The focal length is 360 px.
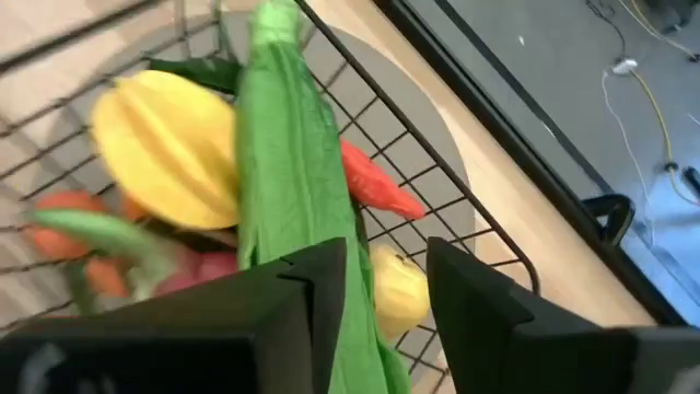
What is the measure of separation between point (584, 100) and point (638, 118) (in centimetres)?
46.7

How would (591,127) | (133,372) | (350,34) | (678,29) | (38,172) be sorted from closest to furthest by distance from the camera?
(133,372) < (38,172) < (350,34) < (591,127) < (678,29)

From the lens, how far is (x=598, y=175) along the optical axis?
179.0 centimetres

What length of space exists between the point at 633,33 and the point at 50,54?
9.560ft

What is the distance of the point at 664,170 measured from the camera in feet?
6.658

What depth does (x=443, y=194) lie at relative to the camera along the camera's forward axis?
383mm

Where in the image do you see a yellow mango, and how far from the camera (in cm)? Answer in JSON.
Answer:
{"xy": [176, 143], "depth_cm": 19.0}

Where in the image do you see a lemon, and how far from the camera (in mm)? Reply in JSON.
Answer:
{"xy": [399, 289], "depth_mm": 240}

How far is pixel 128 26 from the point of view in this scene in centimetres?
29.6

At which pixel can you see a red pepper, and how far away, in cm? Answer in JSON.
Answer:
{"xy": [377, 186], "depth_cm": 22.5}

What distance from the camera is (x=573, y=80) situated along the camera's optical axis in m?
1.865

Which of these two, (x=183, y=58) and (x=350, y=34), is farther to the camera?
(x=350, y=34)

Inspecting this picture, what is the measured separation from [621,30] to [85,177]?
2.821m

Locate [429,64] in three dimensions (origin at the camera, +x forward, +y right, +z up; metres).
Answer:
(0.422, 0.098, 0.158)

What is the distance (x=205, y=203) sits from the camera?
19.8cm

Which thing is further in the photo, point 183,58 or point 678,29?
point 678,29

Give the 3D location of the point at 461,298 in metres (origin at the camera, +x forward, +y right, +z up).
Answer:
(0.083, 0.027, -0.024)

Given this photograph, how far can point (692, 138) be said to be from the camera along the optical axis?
85.41 inches

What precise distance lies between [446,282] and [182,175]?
0.158 m

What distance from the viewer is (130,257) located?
0.185m
